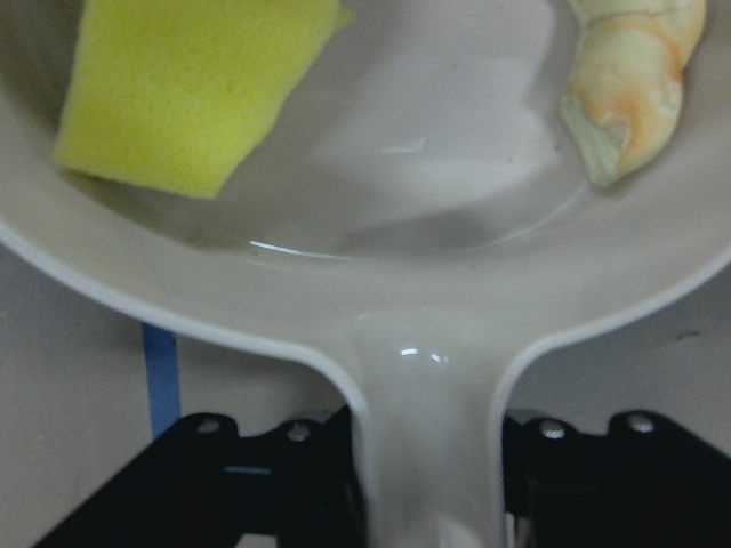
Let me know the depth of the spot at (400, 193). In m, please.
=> 0.173 metres or so.
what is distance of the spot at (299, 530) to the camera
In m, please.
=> Approximately 0.079 metres.
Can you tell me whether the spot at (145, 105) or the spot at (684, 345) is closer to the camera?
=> Going with the spot at (145, 105).
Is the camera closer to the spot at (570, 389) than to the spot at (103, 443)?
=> No.
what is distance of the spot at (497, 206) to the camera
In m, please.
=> Roughly 0.177 metres from the viewpoint.
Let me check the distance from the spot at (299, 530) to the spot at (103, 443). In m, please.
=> That's roughly 0.115 metres.
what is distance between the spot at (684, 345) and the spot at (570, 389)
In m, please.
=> roughly 0.049 metres
